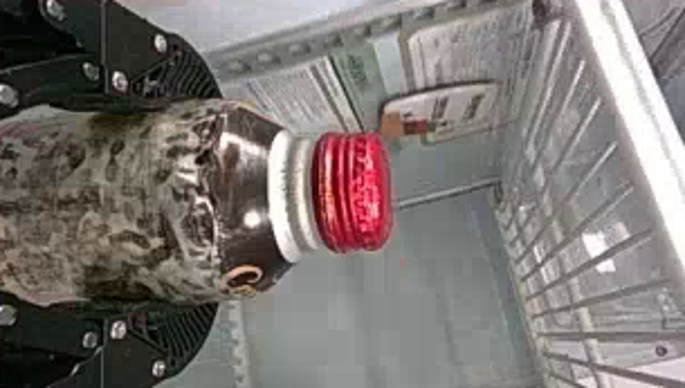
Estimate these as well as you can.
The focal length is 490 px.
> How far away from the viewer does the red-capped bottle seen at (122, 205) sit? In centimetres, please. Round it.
The red-capped bottle seen at (122, 205) sits about 14 centimetres away.
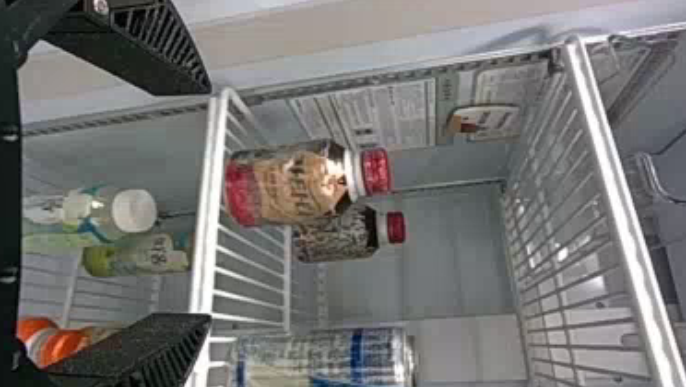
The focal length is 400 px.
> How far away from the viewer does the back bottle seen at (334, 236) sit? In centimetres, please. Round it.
The back bottle seen at (334, 236) sits about 45 centimetres away.
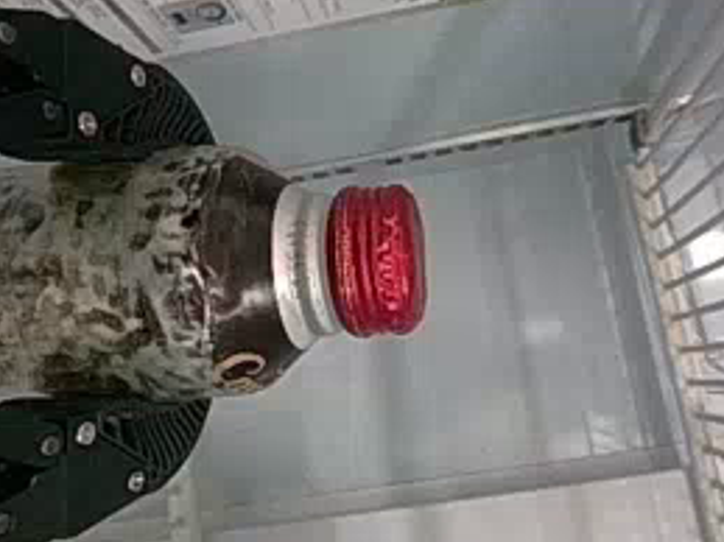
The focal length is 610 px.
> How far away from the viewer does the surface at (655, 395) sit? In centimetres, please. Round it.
The surface at (655, 395) sits about 32 centimetres away.
